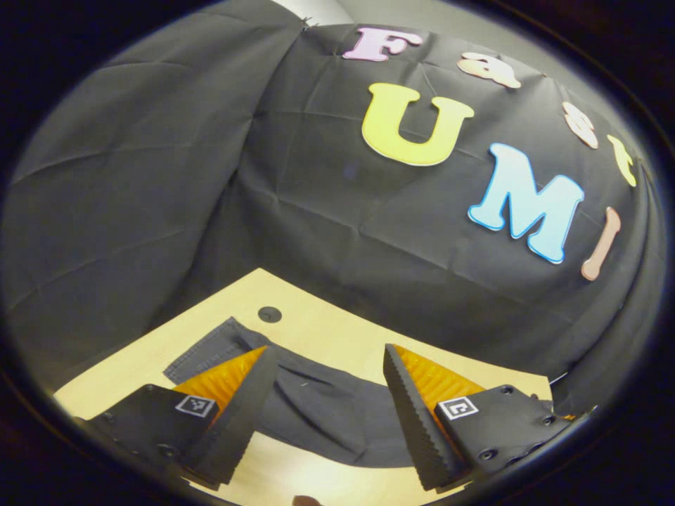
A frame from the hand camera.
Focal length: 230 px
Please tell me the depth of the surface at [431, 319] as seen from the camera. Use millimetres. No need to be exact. About 733 mm.
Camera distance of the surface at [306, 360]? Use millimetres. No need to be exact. About 428 mm.
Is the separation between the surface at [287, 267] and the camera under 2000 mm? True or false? True.
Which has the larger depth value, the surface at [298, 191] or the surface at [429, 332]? The surface at [298, 191].
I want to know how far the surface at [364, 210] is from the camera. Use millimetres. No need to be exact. About 778 mm.
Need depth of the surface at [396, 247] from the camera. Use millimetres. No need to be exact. About 748 mm.
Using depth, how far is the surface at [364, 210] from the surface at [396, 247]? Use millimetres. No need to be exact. About 183 mm.
